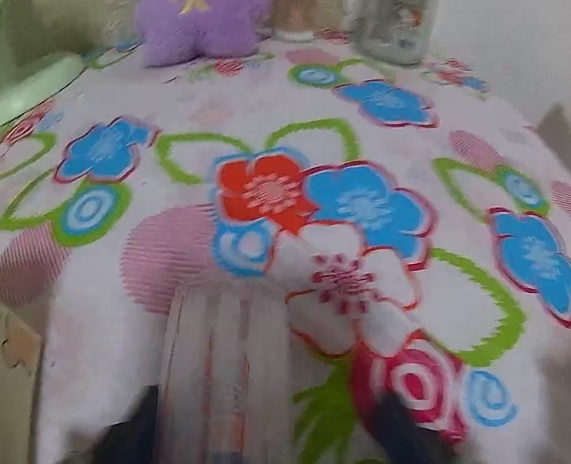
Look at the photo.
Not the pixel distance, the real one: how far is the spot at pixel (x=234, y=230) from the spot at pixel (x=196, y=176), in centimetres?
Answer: 4.8 centimetres
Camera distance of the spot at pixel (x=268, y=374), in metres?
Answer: 0.105 metres
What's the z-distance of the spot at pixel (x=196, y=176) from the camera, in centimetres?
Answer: 19.0 centimetres
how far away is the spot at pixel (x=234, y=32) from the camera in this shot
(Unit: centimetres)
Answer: 30.4 centimetres
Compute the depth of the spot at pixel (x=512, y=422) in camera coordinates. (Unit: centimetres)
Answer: 10.5 centimetres
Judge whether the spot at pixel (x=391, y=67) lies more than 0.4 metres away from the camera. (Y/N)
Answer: N
